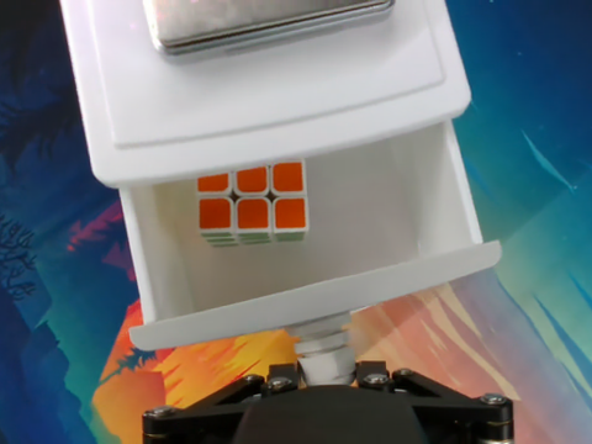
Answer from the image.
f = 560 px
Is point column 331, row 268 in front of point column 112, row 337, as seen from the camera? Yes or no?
yes

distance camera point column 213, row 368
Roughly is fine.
42 cm

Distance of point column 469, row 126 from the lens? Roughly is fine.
45 cm

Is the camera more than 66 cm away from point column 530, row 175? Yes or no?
no

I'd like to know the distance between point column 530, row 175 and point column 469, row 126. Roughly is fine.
6 cm

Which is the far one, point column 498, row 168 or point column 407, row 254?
point column 498, row 168

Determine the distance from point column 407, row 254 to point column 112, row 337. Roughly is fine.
23 cm

